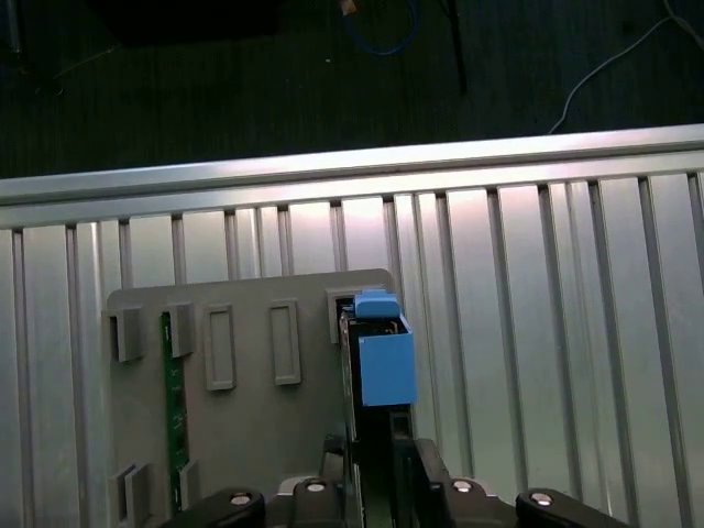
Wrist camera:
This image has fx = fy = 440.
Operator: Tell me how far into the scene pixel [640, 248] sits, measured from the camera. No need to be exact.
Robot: 33cm.
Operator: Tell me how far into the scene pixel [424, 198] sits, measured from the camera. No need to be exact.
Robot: 33cm.
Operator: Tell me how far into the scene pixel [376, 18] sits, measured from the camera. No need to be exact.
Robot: 120cm.
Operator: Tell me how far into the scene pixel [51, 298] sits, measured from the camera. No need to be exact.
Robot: 32cm.
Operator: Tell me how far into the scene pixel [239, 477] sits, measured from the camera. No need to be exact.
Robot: 31cm.
